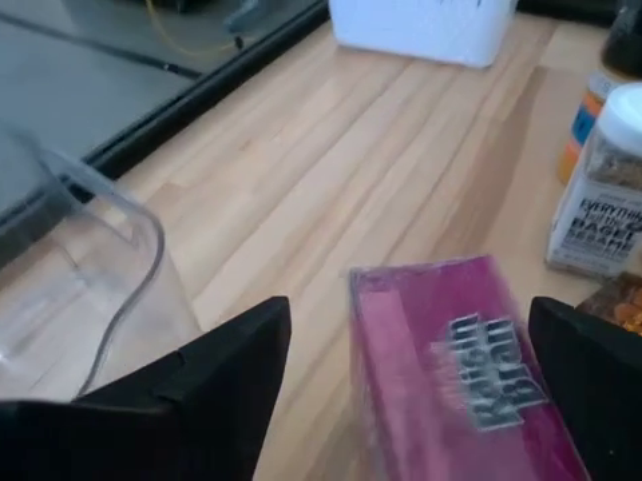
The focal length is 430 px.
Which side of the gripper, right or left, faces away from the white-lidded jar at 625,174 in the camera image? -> Left.
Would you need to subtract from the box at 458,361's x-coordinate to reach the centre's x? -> Yes.
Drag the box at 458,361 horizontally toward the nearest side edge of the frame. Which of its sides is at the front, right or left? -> Right.
